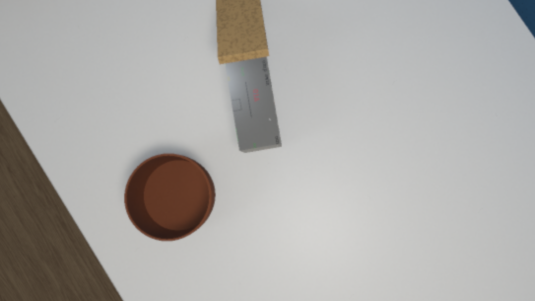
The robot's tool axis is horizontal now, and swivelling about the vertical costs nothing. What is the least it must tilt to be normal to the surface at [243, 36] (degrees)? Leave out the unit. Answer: 54
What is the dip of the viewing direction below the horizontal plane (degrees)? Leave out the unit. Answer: 85
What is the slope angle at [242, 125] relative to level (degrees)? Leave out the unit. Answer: 0
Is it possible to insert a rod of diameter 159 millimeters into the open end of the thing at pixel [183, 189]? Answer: no
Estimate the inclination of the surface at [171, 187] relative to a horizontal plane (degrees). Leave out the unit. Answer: 0
